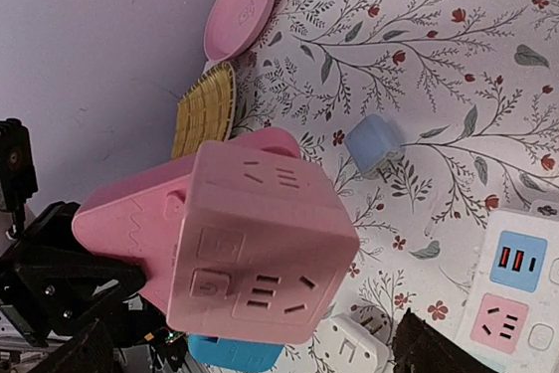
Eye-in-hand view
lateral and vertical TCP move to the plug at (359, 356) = 9.0 cm to the right, then 15.6 cm down
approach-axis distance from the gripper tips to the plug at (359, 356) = 9.1 cm
